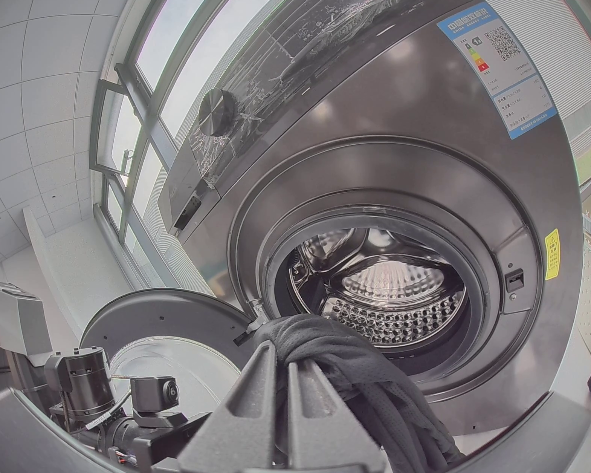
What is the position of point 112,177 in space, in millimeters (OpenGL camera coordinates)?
(-2638, 877, -2057)

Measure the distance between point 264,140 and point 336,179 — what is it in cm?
8.9

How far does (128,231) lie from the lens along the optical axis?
2574 mm

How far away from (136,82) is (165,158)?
976 mm

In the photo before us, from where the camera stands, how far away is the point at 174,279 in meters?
2.20

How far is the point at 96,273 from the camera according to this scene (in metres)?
2.27

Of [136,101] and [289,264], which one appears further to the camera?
[136,101]

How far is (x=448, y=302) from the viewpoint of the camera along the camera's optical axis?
0.42m

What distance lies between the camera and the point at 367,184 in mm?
184

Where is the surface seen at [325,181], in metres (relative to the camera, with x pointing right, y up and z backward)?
(0.032, 0.058, -0.202)

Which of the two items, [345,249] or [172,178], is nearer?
[172,178]

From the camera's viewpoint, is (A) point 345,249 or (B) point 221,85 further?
(A) point 345,249

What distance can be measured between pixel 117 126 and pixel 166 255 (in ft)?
5.80

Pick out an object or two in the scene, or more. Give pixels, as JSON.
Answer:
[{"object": "cloth", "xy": [367, 380]}]

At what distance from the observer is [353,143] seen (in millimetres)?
167

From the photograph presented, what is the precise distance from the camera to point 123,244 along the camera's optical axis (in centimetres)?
283.7

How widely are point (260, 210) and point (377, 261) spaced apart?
1.283ft

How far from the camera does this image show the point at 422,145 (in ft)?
0.46
